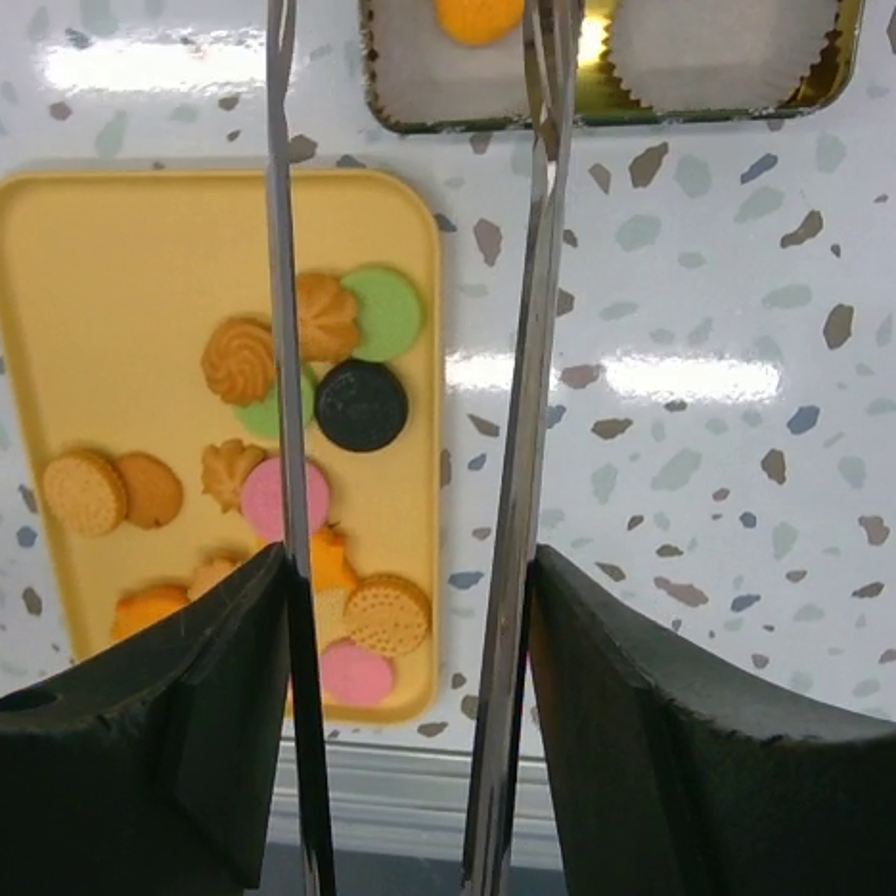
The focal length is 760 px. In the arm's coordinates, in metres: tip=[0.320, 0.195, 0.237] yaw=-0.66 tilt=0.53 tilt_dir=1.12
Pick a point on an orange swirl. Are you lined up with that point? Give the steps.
Orange swirl: pixel (238, 358)
Spot straight below the gripper: (473, 344)
Error right in the picture: about -0.108 m
Error up in the picture: about -0.004 m
Picture right, in the arm's axes = (cos(yaw), sin(yaw)) = (cos(-0.66), sin(-0.66)) = (0.790, -0.613)
Picture up, in the arm's axes = (-sin(yaw), cos(yaw)) = (0.613, 0.790)
Move = error right * picture right + error up * picture up = -0.108 * (0.790, -0.613) + (-0.004) * (0.613, 0.790) = (-0.088, 0.063) m
Target = tip + move = (0.320, 0.195) + (-0.088, 0.063) = (0.232, 0.258) m
Length of the move = sqrt((-0.088)^2 + 0.063^2) = 0.108 m
Lined up (within 0.02 m)? 0.108 >= 0.02, so no
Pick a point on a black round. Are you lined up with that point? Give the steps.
Black round: pixel (360, 397)
Spot straight below the gripper: (473, 344)
Error right in the picture: about -0.052 m
Error up in the picture: about -0.024 m
Picture right, in the arm's axes = (cos(yaw), sin(yaw)) = (cos(-0.66), sin(-0.66)) = (0.790, -0.613)
Picture up, in the arm's axes = (-sin(yaw), cos(yaw)) = (0.613, 0.790)
Move = error right * picture right + error up * picture up = -0.052 * (0.790, -0.613) + (-0.024) * (0.613, 0.790) = (-0.056, 0.013) m
Target = tip + move = (0.320, 0.195) + (-0.056, 0.013) = (0.264, 0.208) m
Length of the move = sqrt((-0.056)^2 + 0.013^2) = 0.057 m
Lined up (within 0.02 m)? 0.057 >= 0.02, so no
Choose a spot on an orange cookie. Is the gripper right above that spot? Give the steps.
Orange cookie: pixel (81, 483)
Spot straight below the gripper: (473, 344)
Error right in the picture: about -0.202 m
Error up in the picture: about -0.074 m
Picture right, in the arm's axes = (cos(yaw), sin(yaw)) = (cos(-0.66), sin(-0.66)) = (0.790, -0.613)
Picture up, in the arm's axes = (-sin(yaw), cos(yaw)) = (0.613, 0.790)
Move = error right * picture right + error up * picture up = -0.202 * (0.790, -0.613) + (-0.074) * (0.613, 0.790) = (-0.205, 0.065) m
Target = tip + move = (0.320, 0.195) + (-0.205, 0.065) = (0.115, 0.260) m
Length of the move = sqrt((-0.205)^2 + 0.065^2) = 0.215 m
Lined up (within 0.02 m)? 0.215 >= 0.02, so no
